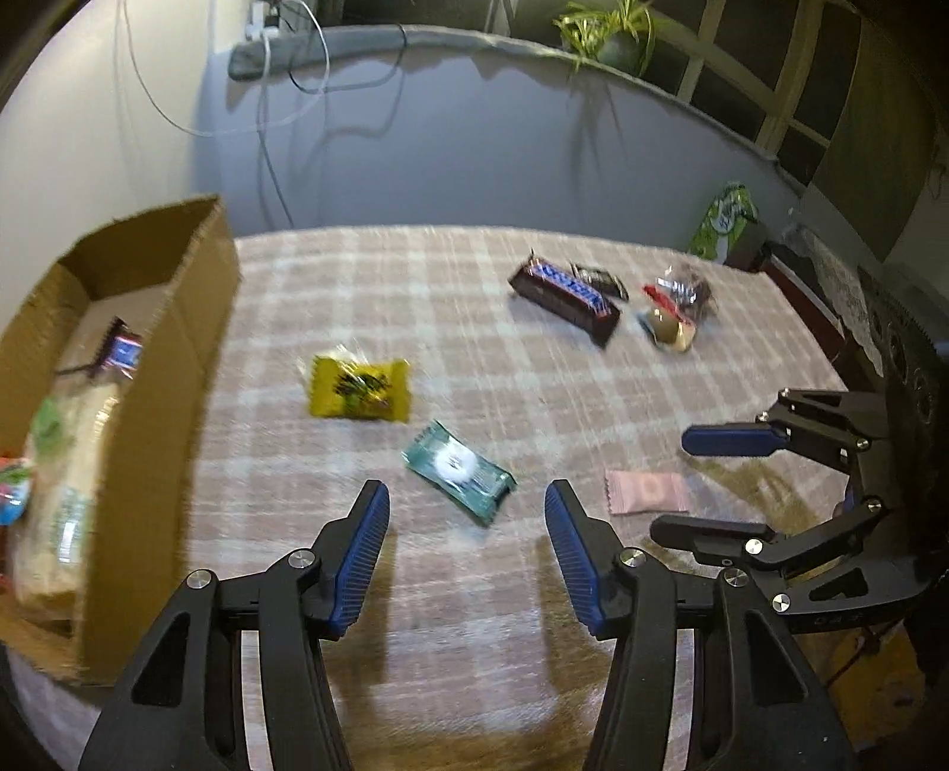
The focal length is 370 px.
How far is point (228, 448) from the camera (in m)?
0.142
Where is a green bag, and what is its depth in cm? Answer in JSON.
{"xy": [728, 220], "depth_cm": 66.6}
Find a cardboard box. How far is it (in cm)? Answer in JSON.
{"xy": [172, 379], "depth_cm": 11.8}
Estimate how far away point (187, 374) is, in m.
0.134
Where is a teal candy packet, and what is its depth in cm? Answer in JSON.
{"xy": [456, 470], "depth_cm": 15.2}
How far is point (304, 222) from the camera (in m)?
0.620
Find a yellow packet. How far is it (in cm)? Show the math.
Position in the image: (361, 388)
Edges: (357, 419), (361, 361)
Size in pixels = √((361 - 357)² + (419 - 361)²) = 58 px
Real size ≈ 2.7 cm
Distance = focal length · real size / size in pixels = 370 · 2.7 / 58 = 17.2 cm
